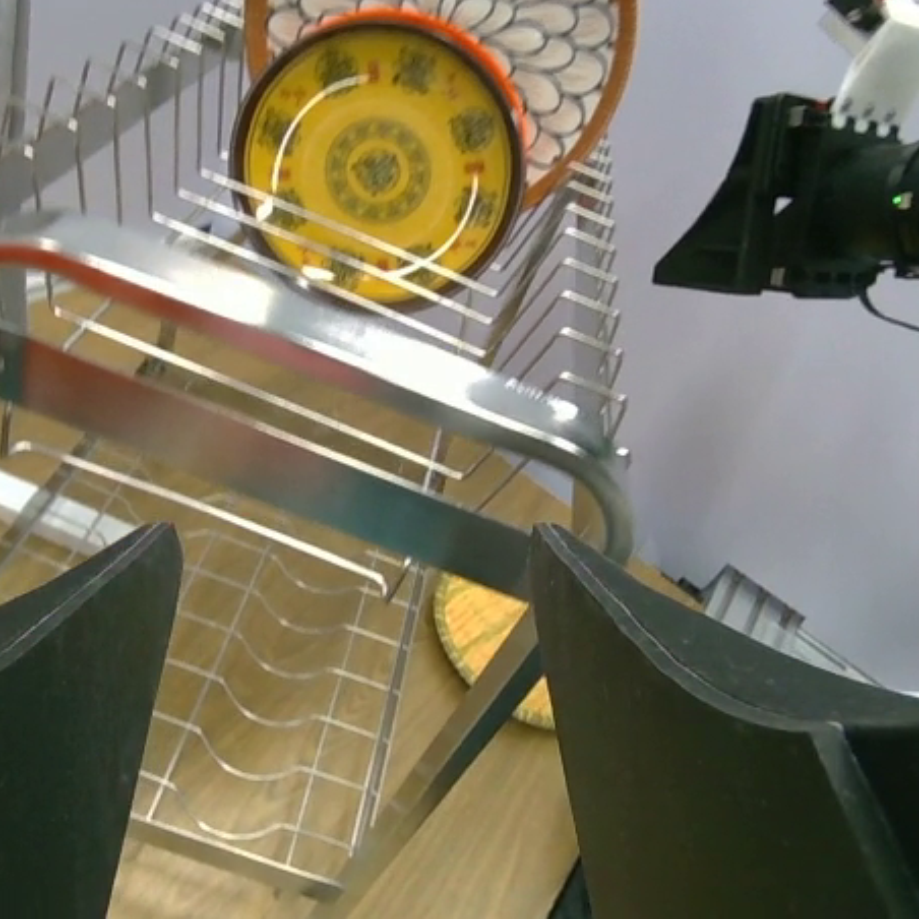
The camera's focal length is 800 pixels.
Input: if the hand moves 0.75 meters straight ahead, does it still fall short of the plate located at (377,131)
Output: no
